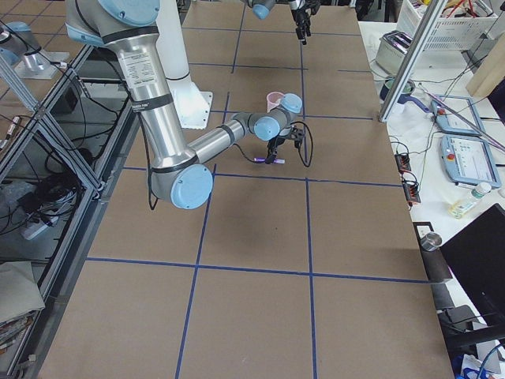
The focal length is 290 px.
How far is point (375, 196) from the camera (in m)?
1.193
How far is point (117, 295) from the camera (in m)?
0.965
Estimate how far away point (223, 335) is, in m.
0.899
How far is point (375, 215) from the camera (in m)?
1.142
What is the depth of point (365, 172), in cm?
126.4
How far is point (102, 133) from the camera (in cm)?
242.2
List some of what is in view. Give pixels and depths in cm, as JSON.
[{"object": "small metal cup", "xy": [431, 242], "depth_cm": 108.8}, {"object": "clear plastic bottle", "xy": [457, 210], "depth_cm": 122.3}, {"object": "white plastic crate", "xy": [460, 24], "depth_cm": 184.6}, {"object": "wooden board", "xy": [491, 69], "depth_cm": 158.8}, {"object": "silver toaster", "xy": [394, 46], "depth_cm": 173.6}, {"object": "aluminium frame post", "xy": [413, 58], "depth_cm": 115.4}]
